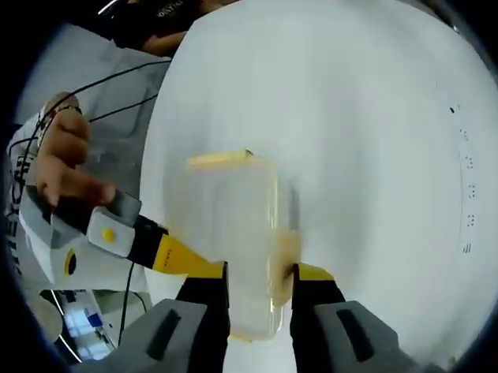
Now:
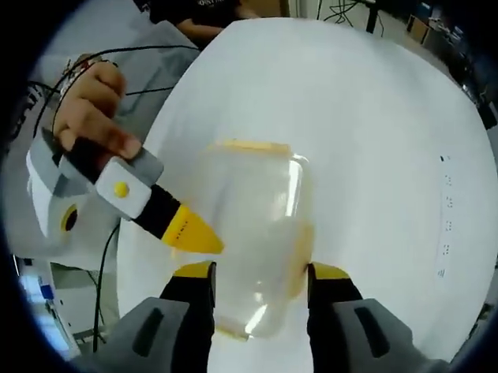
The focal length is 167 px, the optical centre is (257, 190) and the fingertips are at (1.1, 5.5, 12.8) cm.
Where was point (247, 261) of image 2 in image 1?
[240, 270]
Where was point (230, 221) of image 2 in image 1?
[219, 235]
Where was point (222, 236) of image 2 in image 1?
[212, 253]
